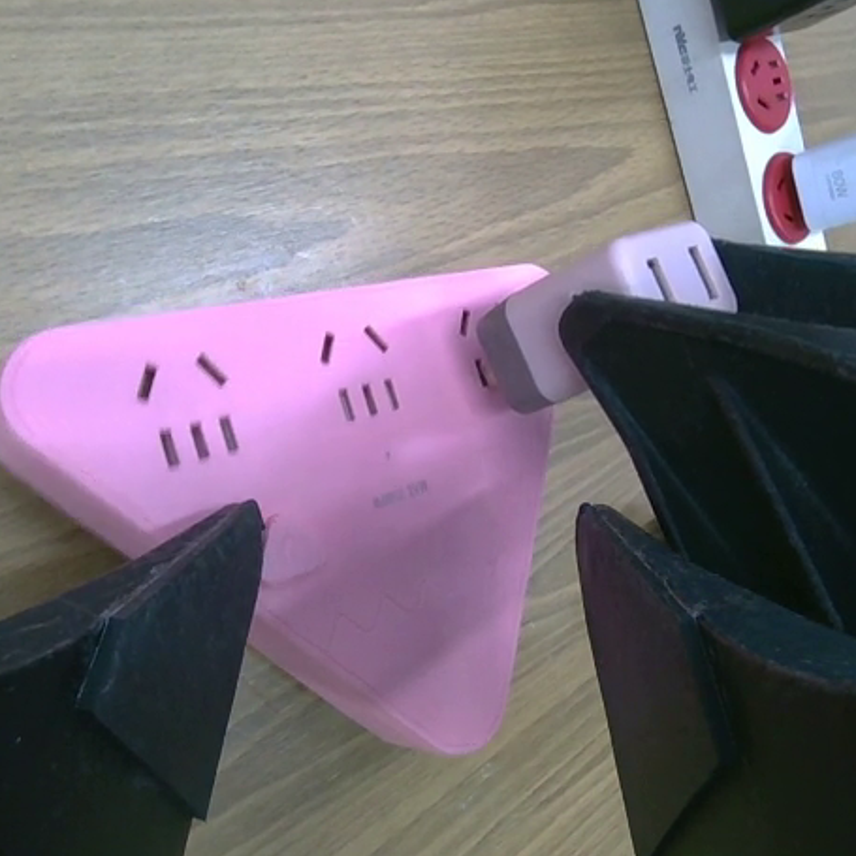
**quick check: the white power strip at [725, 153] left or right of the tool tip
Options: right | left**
right

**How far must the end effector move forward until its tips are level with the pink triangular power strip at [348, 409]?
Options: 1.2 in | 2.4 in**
1.2 in

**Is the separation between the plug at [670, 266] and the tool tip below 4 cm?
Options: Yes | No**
No

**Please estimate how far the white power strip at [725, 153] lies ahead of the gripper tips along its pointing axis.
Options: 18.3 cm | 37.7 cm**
18.3 cm

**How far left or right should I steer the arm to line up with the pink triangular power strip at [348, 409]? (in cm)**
left by 1.7 cm

